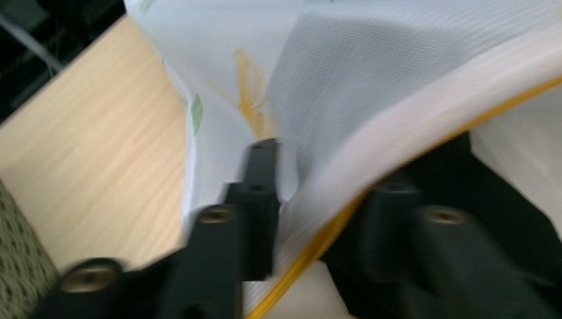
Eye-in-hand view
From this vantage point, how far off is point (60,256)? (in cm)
approx. 23.7 cm

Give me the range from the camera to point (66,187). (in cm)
approx. 26.8 cm

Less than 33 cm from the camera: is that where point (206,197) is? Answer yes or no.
yes

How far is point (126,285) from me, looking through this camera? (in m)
approx. 0.061 m

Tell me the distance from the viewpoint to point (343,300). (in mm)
approx. 173 mm

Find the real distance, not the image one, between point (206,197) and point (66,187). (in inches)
approx. 5.2 in

